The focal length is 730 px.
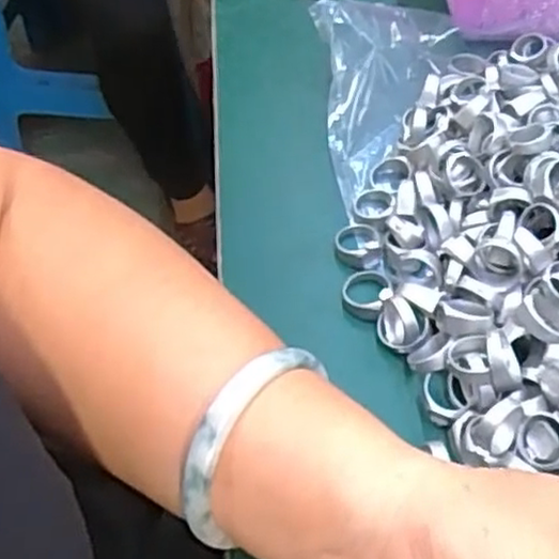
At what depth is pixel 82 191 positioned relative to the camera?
30.8cm

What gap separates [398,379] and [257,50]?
25.8 cm

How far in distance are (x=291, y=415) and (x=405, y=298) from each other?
4.68 inches

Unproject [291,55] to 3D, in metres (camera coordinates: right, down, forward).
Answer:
(0.008, -0.153, 0.478)

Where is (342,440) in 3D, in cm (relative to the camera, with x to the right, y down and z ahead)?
(2.1, 4.8, 23.5)

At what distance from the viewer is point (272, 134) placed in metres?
0.444

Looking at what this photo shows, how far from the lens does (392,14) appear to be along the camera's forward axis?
0.484 meters

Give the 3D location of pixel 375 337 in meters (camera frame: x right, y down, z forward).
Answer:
(0.047, 0.026, 0.354)

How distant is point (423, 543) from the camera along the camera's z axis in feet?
0.680

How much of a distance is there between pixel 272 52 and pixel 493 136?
0.579 feet

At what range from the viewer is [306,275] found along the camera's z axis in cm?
37.4

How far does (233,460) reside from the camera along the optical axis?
0.802 feet

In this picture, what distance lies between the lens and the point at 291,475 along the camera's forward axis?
233mm

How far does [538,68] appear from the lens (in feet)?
1.402

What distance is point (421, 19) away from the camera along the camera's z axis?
47.0cm
